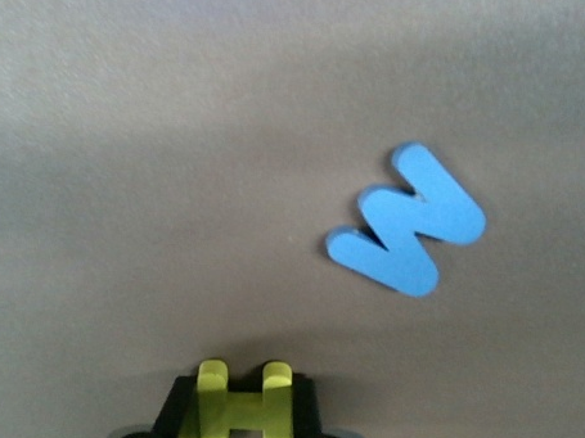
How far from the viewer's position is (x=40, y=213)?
142 mm

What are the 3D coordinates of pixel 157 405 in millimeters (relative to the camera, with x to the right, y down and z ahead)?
(-44, 61, 159)

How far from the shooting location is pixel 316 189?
0.459ft

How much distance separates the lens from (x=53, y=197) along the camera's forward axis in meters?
0.14

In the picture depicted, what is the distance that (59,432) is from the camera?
162 mm

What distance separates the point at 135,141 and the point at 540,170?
11.1 centimetres

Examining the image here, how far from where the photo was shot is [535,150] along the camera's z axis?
137 millimetres

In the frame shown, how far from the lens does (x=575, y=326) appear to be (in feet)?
0.50

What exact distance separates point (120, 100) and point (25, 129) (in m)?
0.03

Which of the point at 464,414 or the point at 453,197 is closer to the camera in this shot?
the point at 453,197

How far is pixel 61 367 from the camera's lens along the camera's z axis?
15.5cm

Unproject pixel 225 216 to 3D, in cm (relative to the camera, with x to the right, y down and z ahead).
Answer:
(-1.9, -0.1, 14.2)

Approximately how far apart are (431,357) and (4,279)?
133 millimetres

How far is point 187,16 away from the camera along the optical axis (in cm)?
12.8

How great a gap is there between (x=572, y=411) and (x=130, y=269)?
0.15 metres

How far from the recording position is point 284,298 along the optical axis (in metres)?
0.15

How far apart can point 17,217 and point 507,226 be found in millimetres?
141

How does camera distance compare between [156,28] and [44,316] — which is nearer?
[156,28]

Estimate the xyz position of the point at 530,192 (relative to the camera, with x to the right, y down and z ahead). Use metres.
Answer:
(0.066, -0.007, 0.140)

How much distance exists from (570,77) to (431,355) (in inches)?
3.42
